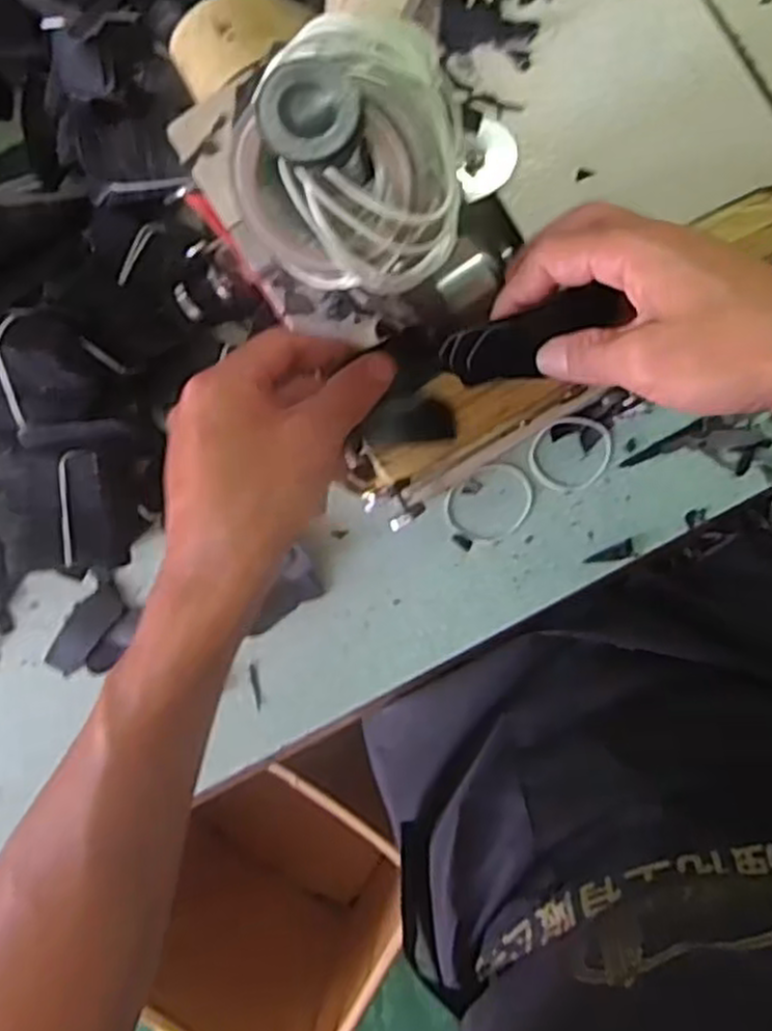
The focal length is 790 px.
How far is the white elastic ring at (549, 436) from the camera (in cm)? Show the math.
Edge pixels: (527, 455), (614, 455)
Physical span: about 5.7 cm
Apparent span = 614 - 527 = 87 px
Distance from the camera = focal length * physical span / apparent span = 790 * 5.7 / 87 = 51.8 cm
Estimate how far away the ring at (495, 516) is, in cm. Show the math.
Edge pixels: (445, 503), (534, 503)
Physical span: about 5.9 cm
Apparent span = 534 - 445 = 89 px
Distance from the camera = focal length * physical span / apparent span = 790 * 5.9 / 89 = 52.4 cm
